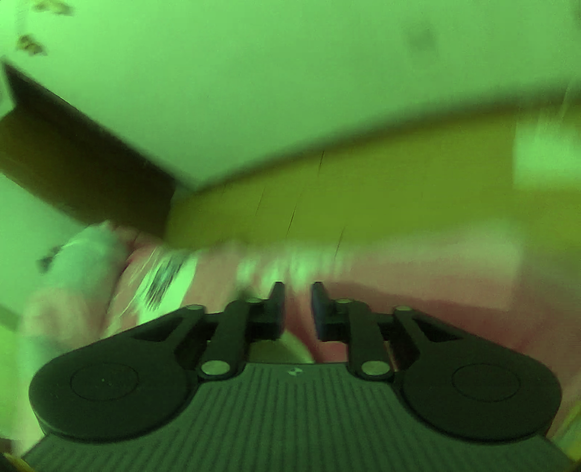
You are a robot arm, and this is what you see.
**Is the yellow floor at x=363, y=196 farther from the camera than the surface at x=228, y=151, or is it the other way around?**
The surface at x=228, y=151.

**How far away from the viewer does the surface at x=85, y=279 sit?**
~0.586 metres.

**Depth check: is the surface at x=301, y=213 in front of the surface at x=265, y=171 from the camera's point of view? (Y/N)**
Y.

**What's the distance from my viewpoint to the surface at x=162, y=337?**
~0.072 metres.

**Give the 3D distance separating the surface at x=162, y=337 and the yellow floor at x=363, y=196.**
~0.903 metres.

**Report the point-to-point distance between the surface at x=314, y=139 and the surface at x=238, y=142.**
~0.363 metres.

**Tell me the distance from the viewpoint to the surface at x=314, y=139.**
~1.019 metres.

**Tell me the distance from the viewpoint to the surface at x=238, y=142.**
~1.168 metres.

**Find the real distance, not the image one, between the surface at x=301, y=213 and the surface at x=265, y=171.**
~0.381 metres.

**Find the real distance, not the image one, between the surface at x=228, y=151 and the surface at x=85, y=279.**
~0.883 metres.

